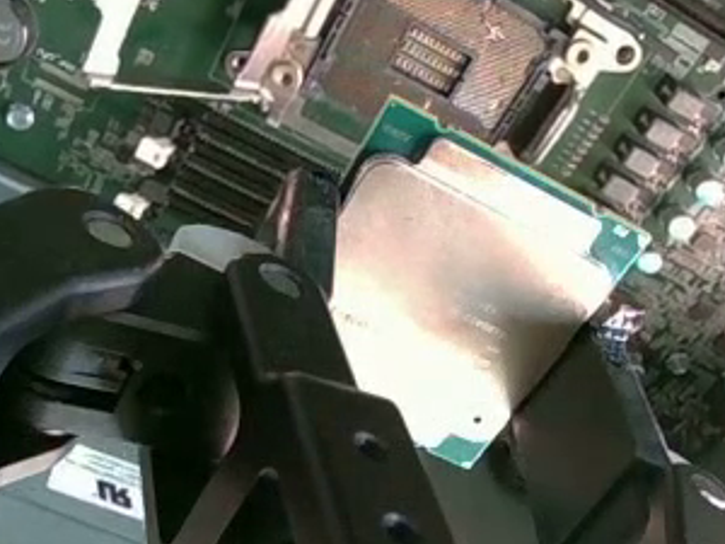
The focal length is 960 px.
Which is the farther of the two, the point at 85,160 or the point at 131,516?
the point at 85,160

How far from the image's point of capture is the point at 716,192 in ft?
0.94

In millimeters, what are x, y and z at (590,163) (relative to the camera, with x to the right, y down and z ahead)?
(69, -33, 294)

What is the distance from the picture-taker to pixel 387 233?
0.14 metres

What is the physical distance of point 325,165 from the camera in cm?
29.6

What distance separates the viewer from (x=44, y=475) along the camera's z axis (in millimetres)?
214

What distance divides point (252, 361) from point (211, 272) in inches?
0.98

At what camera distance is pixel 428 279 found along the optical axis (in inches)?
5.77

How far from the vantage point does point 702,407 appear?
0.34 m

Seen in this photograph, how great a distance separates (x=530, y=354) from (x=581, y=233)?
22mm

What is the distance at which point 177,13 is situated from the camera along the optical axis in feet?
0.90

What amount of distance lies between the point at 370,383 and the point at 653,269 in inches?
6.84

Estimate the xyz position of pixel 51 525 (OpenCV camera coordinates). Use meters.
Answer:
(-0.066, 0.054, 0.200)

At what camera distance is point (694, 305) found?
317 millimetres

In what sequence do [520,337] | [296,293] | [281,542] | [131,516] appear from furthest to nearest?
[131,516] → [520,337] → [296,293] → [281,542]

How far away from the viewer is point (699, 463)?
0.34m

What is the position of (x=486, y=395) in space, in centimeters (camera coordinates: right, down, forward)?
(2.1, 2.0, 15.7)

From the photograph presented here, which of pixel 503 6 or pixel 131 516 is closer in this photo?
pixel 131 516

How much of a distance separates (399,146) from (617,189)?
168mm

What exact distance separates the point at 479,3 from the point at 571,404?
15.5cm

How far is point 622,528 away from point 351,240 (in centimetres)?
5.6

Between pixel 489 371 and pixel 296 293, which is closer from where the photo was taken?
pixel 296 293

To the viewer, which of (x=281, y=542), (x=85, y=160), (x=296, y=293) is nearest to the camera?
(x=281, y=542)
